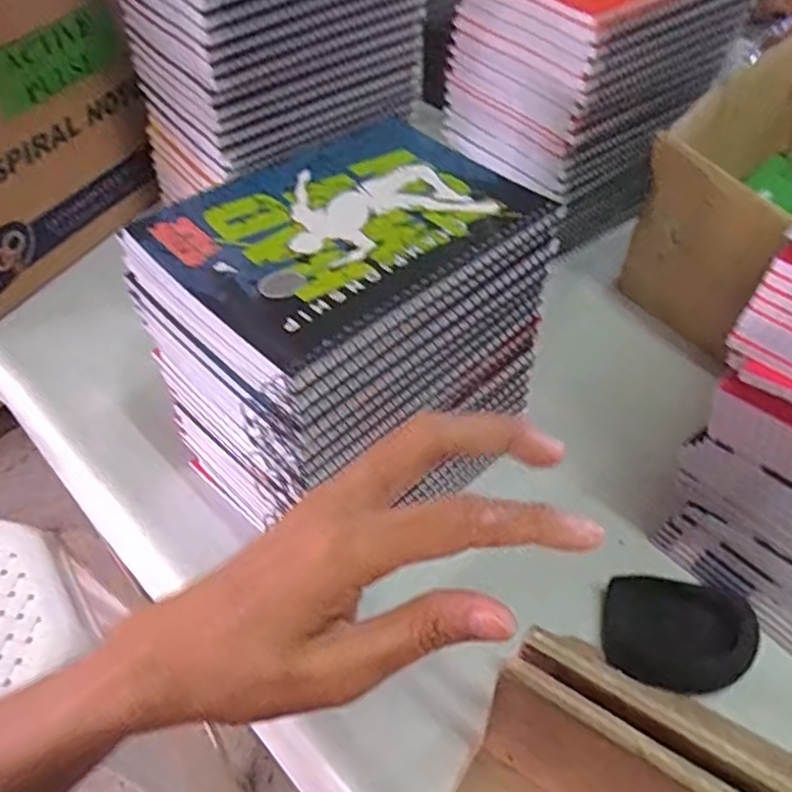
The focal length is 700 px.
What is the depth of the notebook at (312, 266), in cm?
39.2
